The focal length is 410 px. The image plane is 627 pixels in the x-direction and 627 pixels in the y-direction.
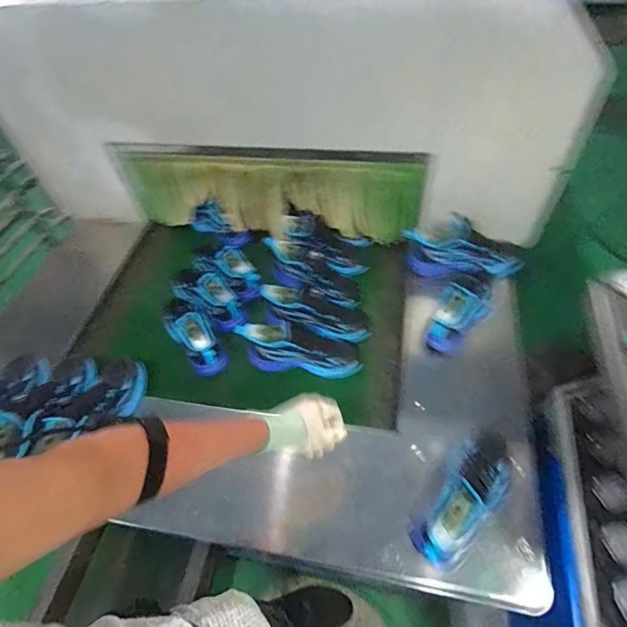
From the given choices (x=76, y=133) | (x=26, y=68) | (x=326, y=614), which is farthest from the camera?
(x=326, y=614)

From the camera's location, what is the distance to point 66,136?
3.675 ft

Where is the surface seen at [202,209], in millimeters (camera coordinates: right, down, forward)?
(-319, -299, 1175)

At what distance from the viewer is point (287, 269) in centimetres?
103.3

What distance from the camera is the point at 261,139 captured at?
1156 mm

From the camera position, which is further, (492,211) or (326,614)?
(326,614)

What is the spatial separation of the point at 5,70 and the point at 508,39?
116.1 centimetres

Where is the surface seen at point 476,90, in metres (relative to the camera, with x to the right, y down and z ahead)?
(0.344, -0.470, 0.865)

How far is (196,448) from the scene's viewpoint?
0.464 m

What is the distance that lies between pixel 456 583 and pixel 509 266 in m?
0.699

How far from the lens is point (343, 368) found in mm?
909

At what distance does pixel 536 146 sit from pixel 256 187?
0.663 m

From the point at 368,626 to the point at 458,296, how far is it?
3.391ft

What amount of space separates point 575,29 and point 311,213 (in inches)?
25.01

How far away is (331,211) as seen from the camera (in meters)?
1.109

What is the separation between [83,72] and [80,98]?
3.00 inches

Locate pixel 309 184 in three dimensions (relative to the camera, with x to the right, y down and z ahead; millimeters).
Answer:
(-10, -333, 1059)

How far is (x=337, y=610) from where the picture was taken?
1.244m

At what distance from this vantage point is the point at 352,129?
106.9 cm

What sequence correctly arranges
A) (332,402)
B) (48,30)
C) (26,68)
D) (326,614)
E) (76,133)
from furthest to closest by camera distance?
1. (326,614)
2. (76,133)
3. (26,68)
4. (48,30)
5. (332,402)

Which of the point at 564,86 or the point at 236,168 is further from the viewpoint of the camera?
the point at 236,168

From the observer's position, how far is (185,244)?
49.39 inches

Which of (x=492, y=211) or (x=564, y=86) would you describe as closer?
(x=564, y=86)
